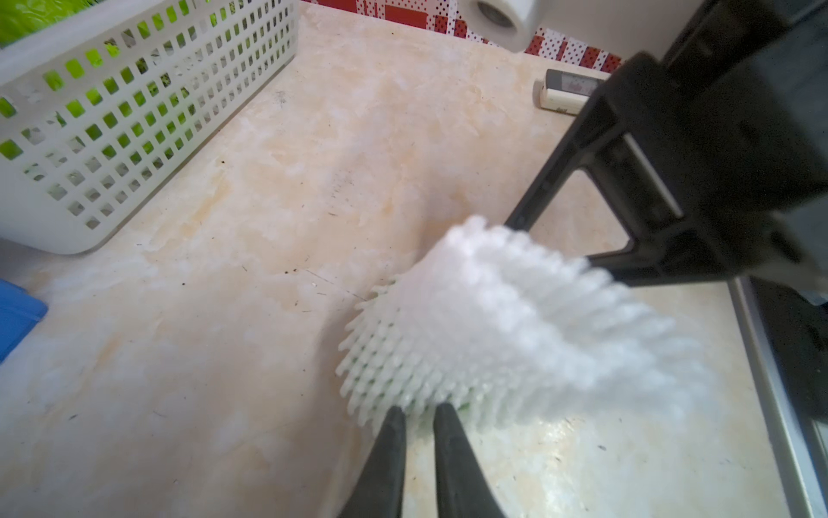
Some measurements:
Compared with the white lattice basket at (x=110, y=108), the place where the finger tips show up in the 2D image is lower.
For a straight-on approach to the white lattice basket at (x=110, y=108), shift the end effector 0.170 meters to the left and 0.083 meters up.
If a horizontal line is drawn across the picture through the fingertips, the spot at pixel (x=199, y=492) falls below it.
